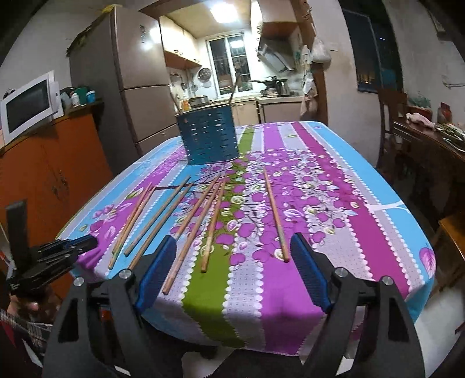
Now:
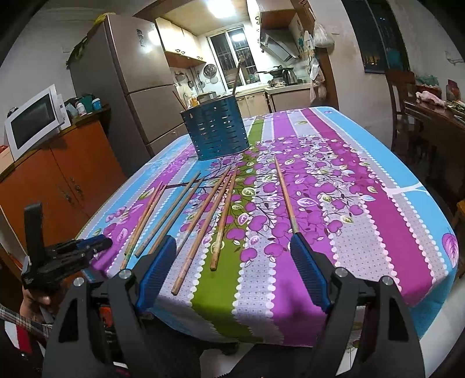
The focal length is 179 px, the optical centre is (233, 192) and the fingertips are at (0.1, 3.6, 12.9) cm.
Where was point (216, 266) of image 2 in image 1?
[206, 268]
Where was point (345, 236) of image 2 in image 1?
[328, 246]
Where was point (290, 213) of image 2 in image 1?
[277, 222]
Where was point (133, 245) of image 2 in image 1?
[121, 243]
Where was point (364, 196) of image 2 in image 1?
[347, 211]
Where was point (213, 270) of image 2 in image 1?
[203, 272]
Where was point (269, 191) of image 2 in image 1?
[258, 200]
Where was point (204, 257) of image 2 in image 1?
[194, 260]
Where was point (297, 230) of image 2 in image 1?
[283, 238]
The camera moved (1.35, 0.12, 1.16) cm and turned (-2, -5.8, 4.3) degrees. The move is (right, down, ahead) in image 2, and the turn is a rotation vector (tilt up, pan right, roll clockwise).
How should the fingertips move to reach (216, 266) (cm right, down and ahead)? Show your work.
In image 1: (206, 268)
Lens distortion: small
Corrected for the turn = (206, 268) rotated by (2, 5.8, -4.3) degrees = (230, 261)
Parallax in x = 230 − 216 = 14 px
Pixels from centre = 230 − 233 = -3 px
Depth = (focal length × move right − pixels from centre × move ahead) ÷ parallax = (179 × 1.35 − (-3) × 1.16) ÷ 14 = (241.65 − (-3.48)) ÷ 14 = 245.13 ÷ 14 = 17.5 cm
Right of the camera ≈ -1.8 cm
Down from the camera ≈ 7.7 cm
From the fingertips = (right, down, depth) − fingertips = (-1.8, 7.7, 17.5) − (0.1, 3.6, 12.9) = (-1.9, 4.1, 4.6) cm
Is that point where the fingertips would close? no
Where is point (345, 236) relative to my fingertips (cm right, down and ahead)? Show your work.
In image 1: (328, 246)
Lens distortion: too large to triangulate
Depth by eye ≈ 15.8 cm
Right of the camera ≈ 11.9 cm
Down from the camera ≈ 4.7 cm
From the fingertips = (right, down, depth) − fingertips = (11.9, 4.7, 15.8) − (0.1, 3.6, 12.9) = (11.8, 1.1, 2.9) cm
Is that point where the fingertips would close? no
